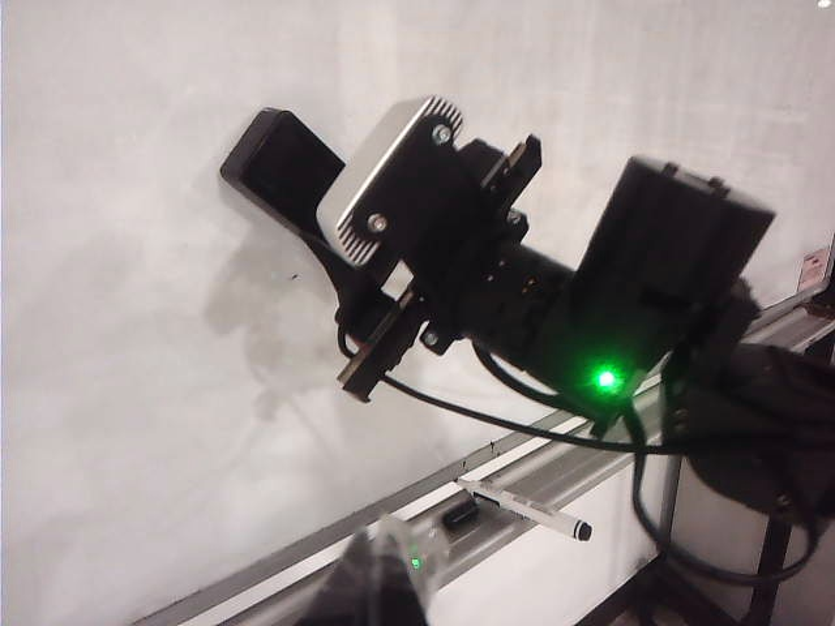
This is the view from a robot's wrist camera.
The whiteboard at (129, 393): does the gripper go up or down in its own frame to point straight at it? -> It's down.
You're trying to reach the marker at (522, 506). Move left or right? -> Should be right.
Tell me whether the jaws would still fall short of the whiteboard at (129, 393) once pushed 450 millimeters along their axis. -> no
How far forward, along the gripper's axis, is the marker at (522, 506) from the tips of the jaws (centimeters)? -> Estimated 29.8 centimeters.
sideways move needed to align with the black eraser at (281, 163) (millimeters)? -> 77 millimeters to the left, roughly.
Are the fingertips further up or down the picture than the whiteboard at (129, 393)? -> In the picture, the fingertips appear further down.
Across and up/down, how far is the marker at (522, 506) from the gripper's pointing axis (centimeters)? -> You'd move 8.6 centimeters to the right and 30.7 centimeters down.
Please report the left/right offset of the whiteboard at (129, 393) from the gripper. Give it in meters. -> It comes to 0.166 meters to the left.
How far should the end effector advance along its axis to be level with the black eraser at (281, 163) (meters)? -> About 0.270 meters along the axis.
